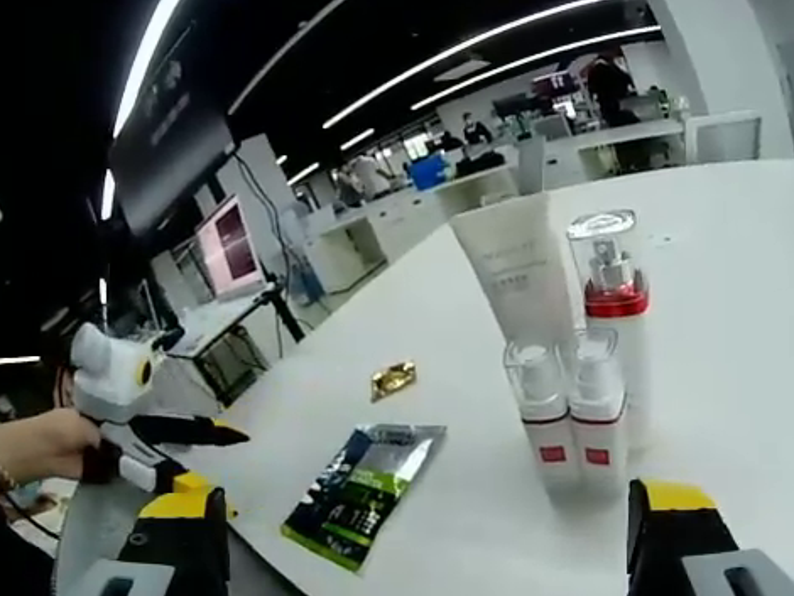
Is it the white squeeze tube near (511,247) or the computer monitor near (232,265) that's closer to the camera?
The white squeeze tube.
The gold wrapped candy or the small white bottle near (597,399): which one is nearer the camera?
The small white bottle.
